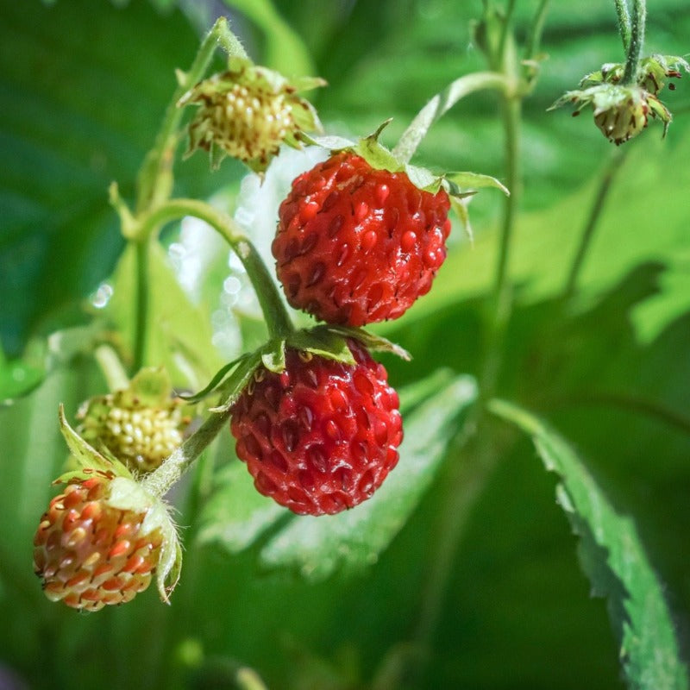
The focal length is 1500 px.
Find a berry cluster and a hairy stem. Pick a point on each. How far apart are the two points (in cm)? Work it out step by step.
Berry cluster: pixel (271, 387), depth ≈ 9.7 cm
Hairy stem: pixel (484, 437), depth ≈ 13.5 cm
Difference in the image plane ≈ 1.8 cm
Depth difference = 13.5 − 9.7 = 3.8 cm
Total distance = √(difference in the image plane² + depth difference²) = √(1.8² + 3.8²) = 4.2 cm
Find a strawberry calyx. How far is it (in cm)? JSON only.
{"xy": [275, 357], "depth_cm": 9.6}
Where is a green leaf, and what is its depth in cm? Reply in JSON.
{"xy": [388, 500], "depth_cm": 12.2}
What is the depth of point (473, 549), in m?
0.154
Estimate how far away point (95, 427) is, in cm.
10.8
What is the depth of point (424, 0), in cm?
17.3
